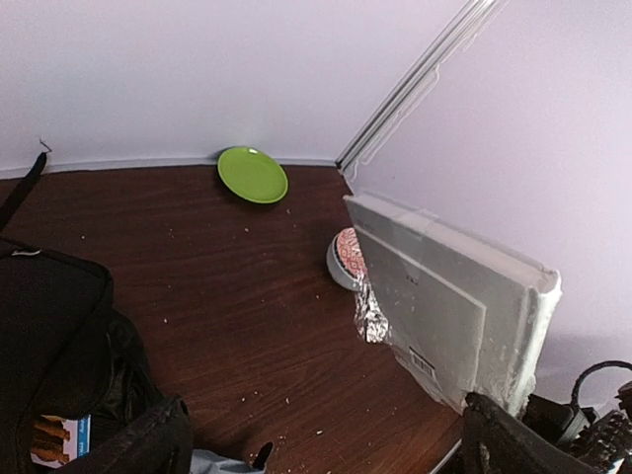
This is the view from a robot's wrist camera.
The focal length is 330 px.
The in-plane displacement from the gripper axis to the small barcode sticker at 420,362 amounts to 0.073 m to the right and 0.098 m down.
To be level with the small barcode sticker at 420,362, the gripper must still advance 0.124 m.
